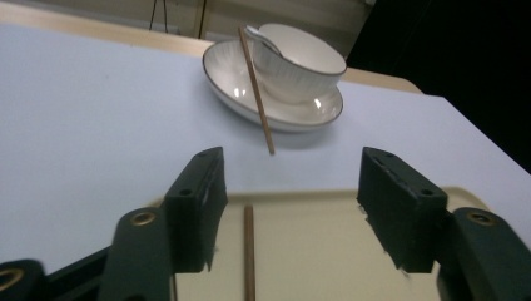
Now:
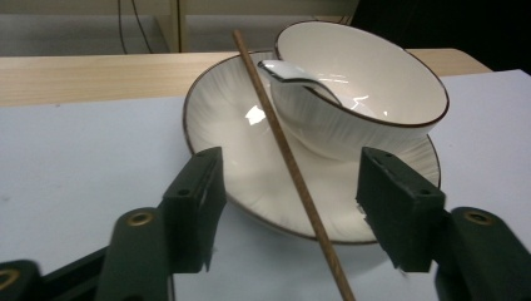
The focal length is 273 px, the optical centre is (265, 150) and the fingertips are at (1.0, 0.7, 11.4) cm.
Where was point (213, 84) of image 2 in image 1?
[221, 51]
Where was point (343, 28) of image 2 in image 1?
[297, 31]
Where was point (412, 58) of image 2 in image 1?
[339, 57]
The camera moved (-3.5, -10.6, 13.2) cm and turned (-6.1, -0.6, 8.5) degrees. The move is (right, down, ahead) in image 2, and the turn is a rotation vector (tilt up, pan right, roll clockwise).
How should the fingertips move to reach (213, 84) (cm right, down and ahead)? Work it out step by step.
Same point in image 1: (221, 51)
Lens distortion: small
With the camera's turn undone = (221, 51) rotated by (6.1, 0.6, -8.5) degrees = (205, 25)
Parallax in y = 25 − 84 = -59 px
Pixels from centre = 25 − 150 = -125 px
Depth = (focal length × move down − pixels from centre × move ahead) / parallax = (273 × (-10.6) − (-125) × 13.2) / (-59) = (-2893.8 − (-1650)) / (-59) = -1243.8 / (-59) = 21.1 cm
Right of the camera = (x − centre x) × depth / focal length = (213 − 265) × 21.1 / 273 = -4.0 cm
Down from the camera = (y − centre y) × depth / focal length = (84 − 150) × 21.1 / 273 = -5.1 cm
From the fingertips = (right, down, depth) − fingertips = (-4.0, -5.1, 21.1) − (1.0, 0.7, 11.4) = (-5.0, -5.8, 9.7) cm
Between the fingers? no
